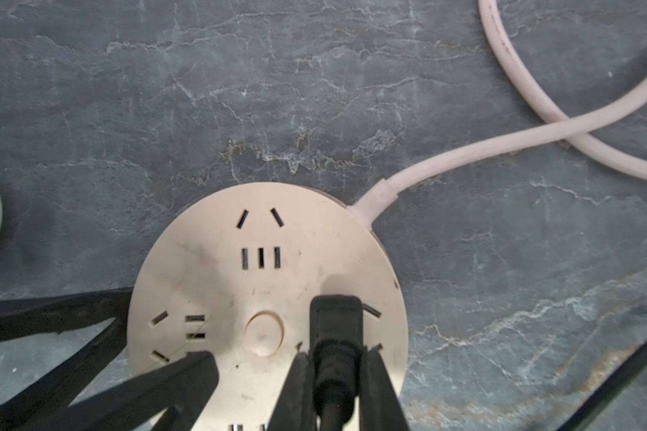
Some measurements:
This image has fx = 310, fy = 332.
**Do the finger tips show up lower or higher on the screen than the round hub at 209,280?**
lower

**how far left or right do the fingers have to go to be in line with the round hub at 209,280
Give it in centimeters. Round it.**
left: 5

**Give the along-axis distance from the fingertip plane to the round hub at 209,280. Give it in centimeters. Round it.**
3

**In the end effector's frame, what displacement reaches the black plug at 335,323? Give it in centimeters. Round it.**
left: 0, then up: 1, then forward: 1

